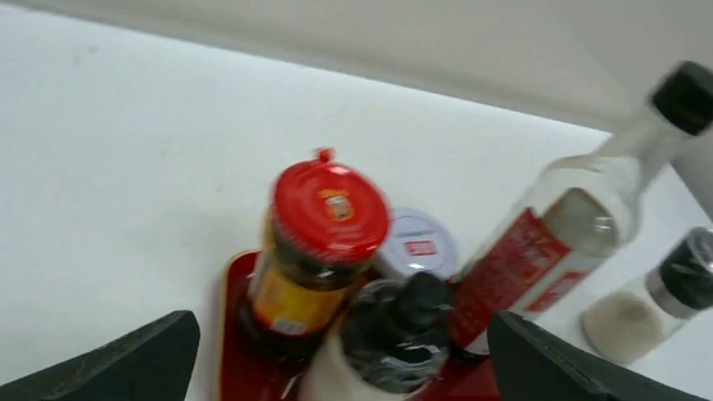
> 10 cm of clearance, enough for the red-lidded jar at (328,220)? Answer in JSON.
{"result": true}
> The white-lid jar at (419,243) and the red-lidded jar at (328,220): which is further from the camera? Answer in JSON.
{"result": "white-lid jar"}
